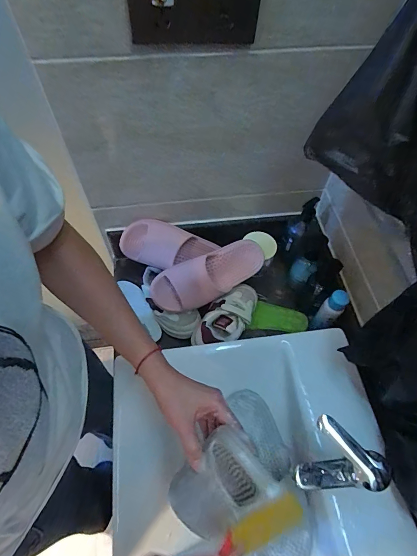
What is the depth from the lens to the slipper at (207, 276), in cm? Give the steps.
Opposite edges: (151, 299), (264, 256)
Actual size parallel to the image plane ≈ 25.4 cm
Apparent size = √((264 - 151)² + (299 - 256)²) = 121 px
Focal length ≈ 330 px
Distance = focal length · actual size / apparent size = 330 · 25.4 / 121 = 69.3 cm
